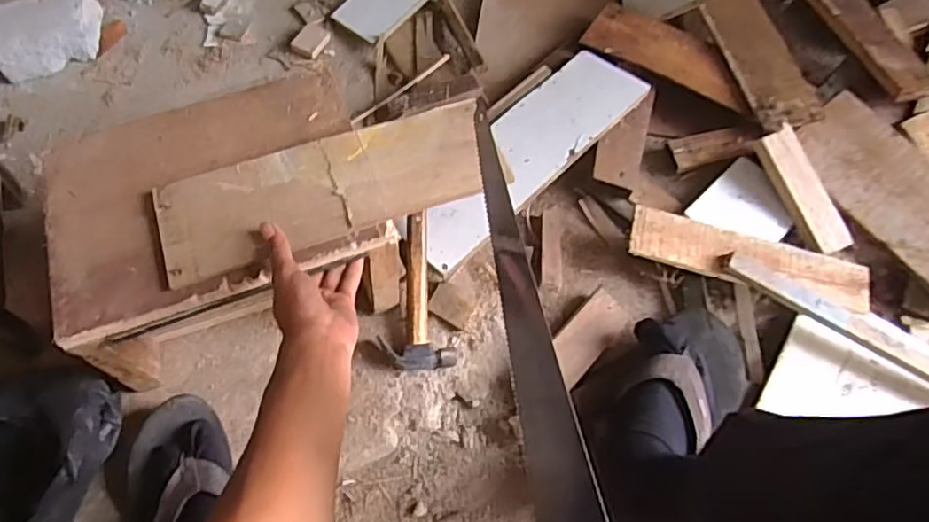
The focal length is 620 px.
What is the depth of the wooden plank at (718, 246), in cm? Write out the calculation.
Edges: (630, 229), (869, 295)
Physical size ≈ 30.5 cm
Size in the image = √((869 − 630)² + (295 − 229)²) = 248 px
Depth = focal length × physical size / size in the image = 620 × 30.5 / 248 = 76.2 cm
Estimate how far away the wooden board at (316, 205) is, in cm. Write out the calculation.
Edges: (158, 241), (476, 147)
Physical size ≈ 32.9 cm
Size in the image = √((476 − 158)² + (241 − 147)²) = 332 px
Depth = focal length × physical size / size in the image = 620 × 32.9 / 332 = 61.4 cm
